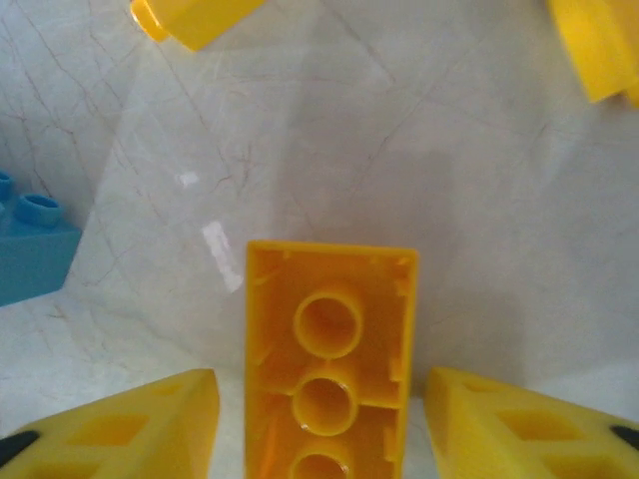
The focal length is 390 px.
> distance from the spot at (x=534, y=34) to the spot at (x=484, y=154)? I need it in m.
About 0.026 meters.
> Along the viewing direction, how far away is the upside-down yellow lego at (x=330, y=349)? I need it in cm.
It's about 7.6 centimeters away.
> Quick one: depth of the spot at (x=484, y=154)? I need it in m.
That's 0.086 meters.
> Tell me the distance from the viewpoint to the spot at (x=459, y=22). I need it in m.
That's 0.084 meters.
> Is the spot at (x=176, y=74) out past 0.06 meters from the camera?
Yes
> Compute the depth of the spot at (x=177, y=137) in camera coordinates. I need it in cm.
Estimated at 9.8 centimeters.
